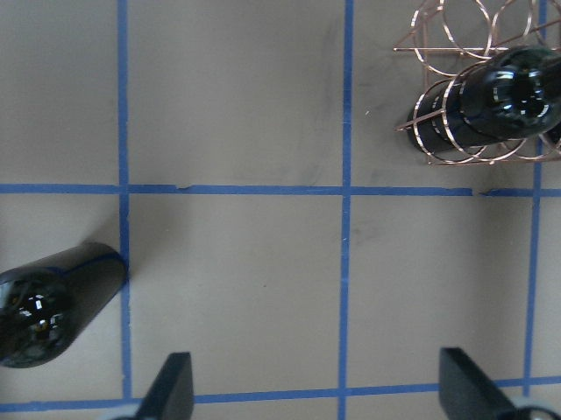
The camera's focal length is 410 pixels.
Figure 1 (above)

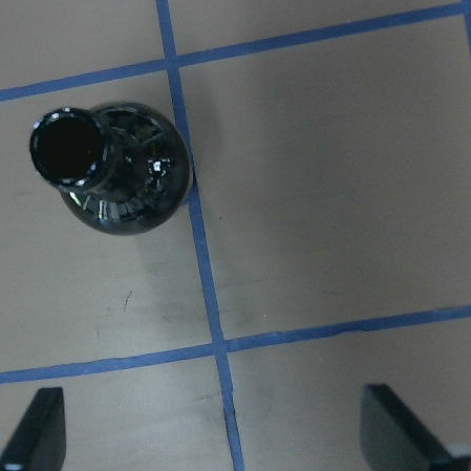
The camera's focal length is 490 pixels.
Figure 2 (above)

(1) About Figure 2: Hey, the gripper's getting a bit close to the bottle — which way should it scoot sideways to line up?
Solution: left
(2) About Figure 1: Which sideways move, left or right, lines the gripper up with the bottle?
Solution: left
